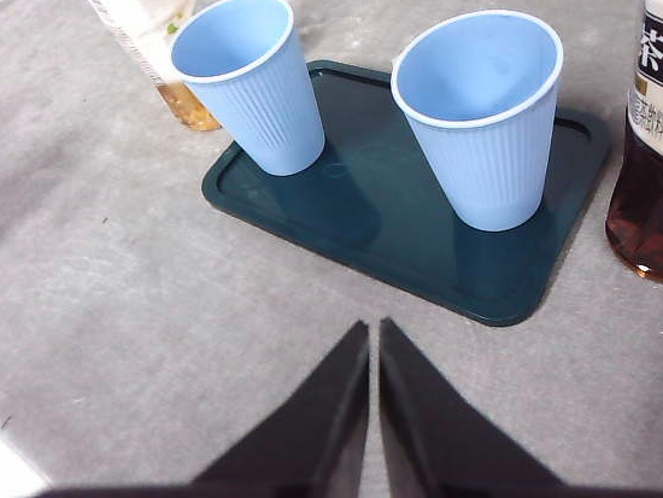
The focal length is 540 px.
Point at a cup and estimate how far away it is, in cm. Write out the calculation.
Location: (475, 78)
Endpoints: (456, 213), (485, 11)
Size in pixels = sqrt((485 - 456)^2 + (213 - 11)^2) = 204 px
Real size ≈ 11.5 cm
Distance from the camera = focal length * real size / size in pixels = 540 * 11.5 / 204 = 30.4 cm
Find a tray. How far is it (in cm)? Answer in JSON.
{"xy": [368, 208], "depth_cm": 36.9}
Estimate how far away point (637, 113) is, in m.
0.224
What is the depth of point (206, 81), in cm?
31.9
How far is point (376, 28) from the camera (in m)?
0.489
